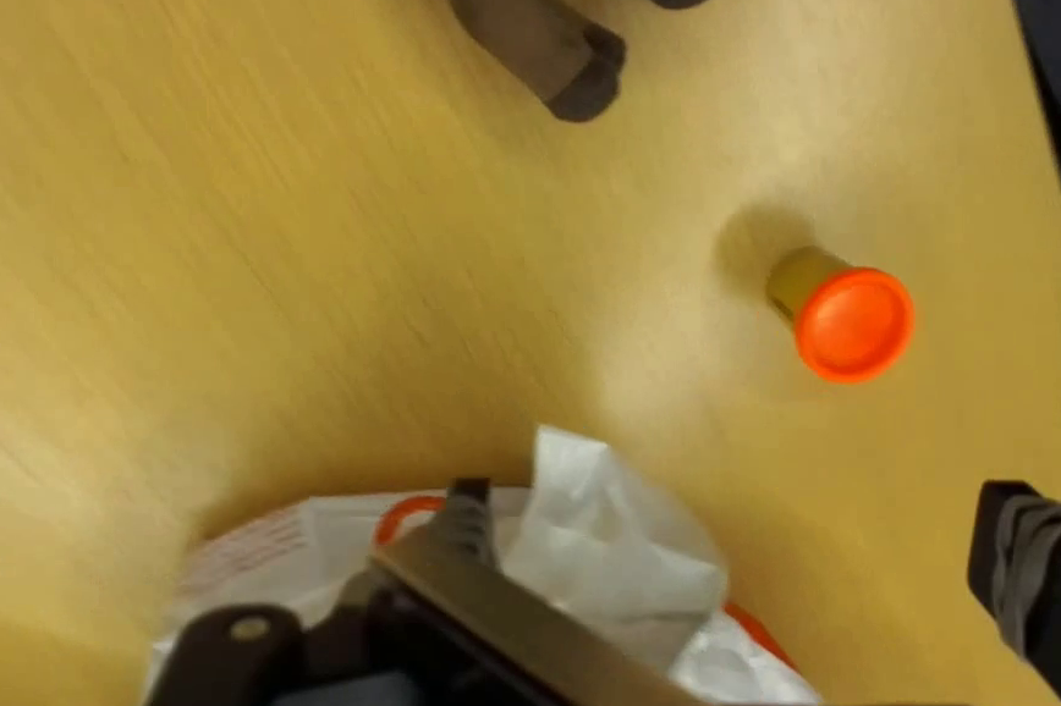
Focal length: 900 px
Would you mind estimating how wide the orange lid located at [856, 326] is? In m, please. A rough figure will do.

approx. 0.05 m

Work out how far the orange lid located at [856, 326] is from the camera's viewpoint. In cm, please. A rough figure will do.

approx. 38 cm

